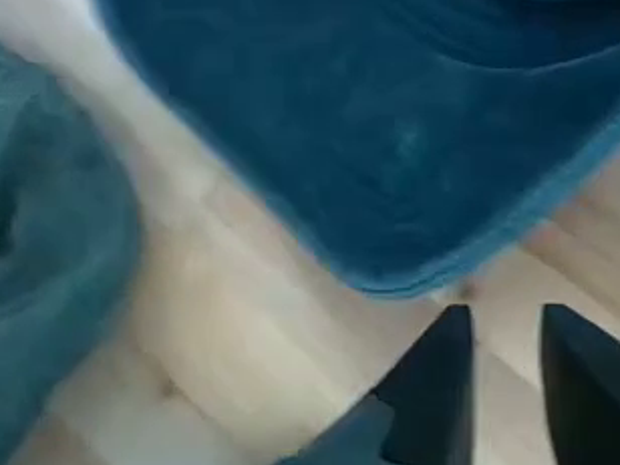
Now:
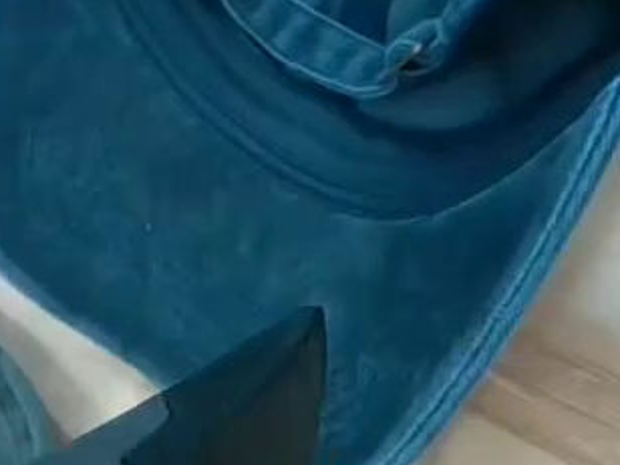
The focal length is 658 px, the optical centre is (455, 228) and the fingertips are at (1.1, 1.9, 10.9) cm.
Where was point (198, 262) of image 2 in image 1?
[296, 71]
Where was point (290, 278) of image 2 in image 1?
[381, 100]
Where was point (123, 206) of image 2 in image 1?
[236, 7]
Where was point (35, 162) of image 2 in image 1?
out of view
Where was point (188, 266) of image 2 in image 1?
[286, 73]
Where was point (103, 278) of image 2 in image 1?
[206, 69]
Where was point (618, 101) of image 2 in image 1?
out of view
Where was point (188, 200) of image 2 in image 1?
[296, 14]
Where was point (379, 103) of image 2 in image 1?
out of view
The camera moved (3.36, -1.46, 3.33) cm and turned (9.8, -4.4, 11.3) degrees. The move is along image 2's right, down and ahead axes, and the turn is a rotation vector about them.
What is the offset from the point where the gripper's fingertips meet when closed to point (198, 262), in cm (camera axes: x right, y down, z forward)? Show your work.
In image 1: (296, 71)
Lens distortion: small
Without the rotation = (296, 71) rotated by (-9.8, 4.4, -11.3) degrees = (336, 215)
Shift in x = 336 - 198 = 138 px
Pixels from centre = 336 - 455 = -119 px
Depth = (focal length · move right - pixels from centre · move ahead) / shift = (658 · 3.36 - (-119) · 3.33) / 138 = (2210.88 - (-396.27)) / 138 = 2607.15 / 138 = 18.9 cm
Right of the camera = (x - centre x) · depth / focal length = (198 - 455) · 18.9 / 658 = -7.4 cm
Down from the camera = (y - centre y) · depth / focal length = (262 - 228) · 18.9 / 658 = 1.0 cm
Offset = (right, down, depth) - fingertips = (-7.4, 1.0, 18.9) - (1.1, 1.9, 10.9) = (-8.5, -0.9, 8.0) cm
Between the fingers? no
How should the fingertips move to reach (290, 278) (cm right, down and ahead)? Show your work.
In image 1: (381, 100)
Lens distortion: small
Without the rotation = (381, 100) rotated by (-9.8, 4.4, -11.3) degrees = (420, 226)
Shift in x = 420 - 290 = 130 px
Pixels from centre = 420 - 455 = -35 px
Depth = (focal length · move right - pixels from centre · move ahead) / shift = (658 · 3.36 - (-35) · 3.33) / 130 = (2210.88 - (-116.55)) / 130 = 2327.43 / 130 = 17.9 cm
Right of the camera = (x - centre x) · depth / focal length = (290 - 455) · 17.9 / 658 = -4.5 cm
Down from the camera = (y - centre y) · depth / focal length = (278 - 228) · 17.9 / 658 = 1.4 cm
Offset = (right, down, depth) - fingertips = (-4.5, 1.4, 17.9) - (1.1, 1.9, 10.9) = (-5.6, -0.5, 7.0) cm
Between the fingers? no
